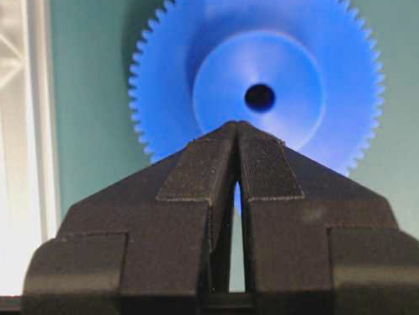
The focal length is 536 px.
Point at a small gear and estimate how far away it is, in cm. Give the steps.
Location: (255, 91)
Endpoints: (132, 57), (380, 73)
Apparent size = sqrt((380 - 132)**2 + (73 - 57)**2) = 249 px
Actual size ~ 9.9 cm
Depth = focal length * actual size / apparent size = 536 * 9.9 / 249 = 21.3 cm
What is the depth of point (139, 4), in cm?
22.0
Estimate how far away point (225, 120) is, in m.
0.21
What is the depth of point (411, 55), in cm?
23.1
